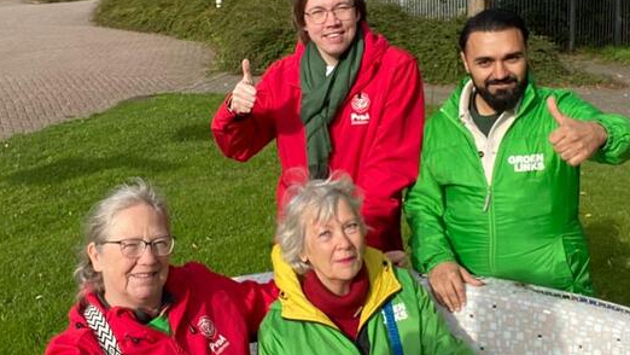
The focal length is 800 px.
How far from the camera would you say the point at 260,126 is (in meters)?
3.71

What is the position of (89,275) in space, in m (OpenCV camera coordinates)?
(-0.79, 0.34, 2.85)

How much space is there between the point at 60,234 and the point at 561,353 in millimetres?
4295

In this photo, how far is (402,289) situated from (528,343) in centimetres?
65

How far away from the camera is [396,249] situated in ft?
12.1

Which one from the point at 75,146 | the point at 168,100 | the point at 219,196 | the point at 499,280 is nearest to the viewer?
the point at 499,280

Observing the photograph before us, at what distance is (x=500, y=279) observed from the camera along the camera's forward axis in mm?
3234

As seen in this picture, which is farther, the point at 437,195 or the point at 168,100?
the point at 168,100

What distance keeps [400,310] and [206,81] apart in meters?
10.6

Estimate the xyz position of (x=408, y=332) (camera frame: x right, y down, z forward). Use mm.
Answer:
(332, 545, 2888)

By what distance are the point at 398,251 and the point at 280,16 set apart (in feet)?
34.7

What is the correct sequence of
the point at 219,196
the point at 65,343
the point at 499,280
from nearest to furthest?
the point at 65,343 → the point at 499,280 → the point at 219,196

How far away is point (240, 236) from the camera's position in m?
6.10

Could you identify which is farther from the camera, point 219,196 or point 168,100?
point 168,100

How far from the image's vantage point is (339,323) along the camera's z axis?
286 centimetres

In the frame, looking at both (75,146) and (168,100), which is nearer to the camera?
(75,146)

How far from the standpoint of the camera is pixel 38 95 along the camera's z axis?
490 inches

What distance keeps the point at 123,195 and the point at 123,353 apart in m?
0.54

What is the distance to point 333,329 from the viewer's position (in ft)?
9.23

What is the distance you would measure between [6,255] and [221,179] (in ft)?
7.50

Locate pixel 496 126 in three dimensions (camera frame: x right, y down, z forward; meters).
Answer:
(0.70, -0.20, 3.06)

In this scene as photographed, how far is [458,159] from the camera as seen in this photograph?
3.13 m

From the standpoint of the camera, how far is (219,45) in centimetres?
1497
